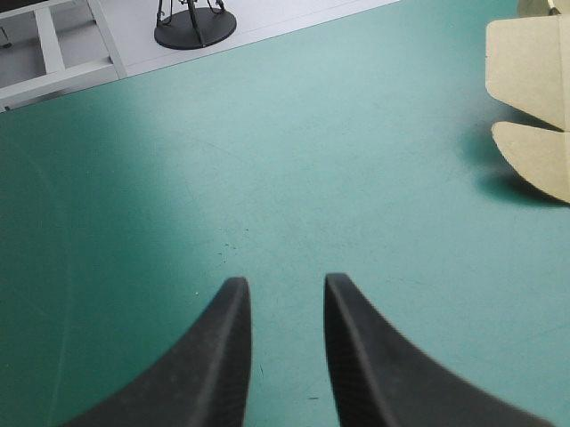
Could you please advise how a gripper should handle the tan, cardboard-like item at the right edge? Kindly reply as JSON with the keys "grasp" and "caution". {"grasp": "Pinch one of the thin flaps gently by its edge", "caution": "Use light force so that the flap does not bend or tear"}
the depth at the spot at pixel (513, 371) (millimetres)? 374 mm.
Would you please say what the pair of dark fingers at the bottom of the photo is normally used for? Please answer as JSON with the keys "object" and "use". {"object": "gripper fingers", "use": "grasping and holding objects so they can be picked up and moved"}
what's the real distance the point at (534, 72) to the spot at pixel (476, 254)
I need it in millimetres. 224 mm.
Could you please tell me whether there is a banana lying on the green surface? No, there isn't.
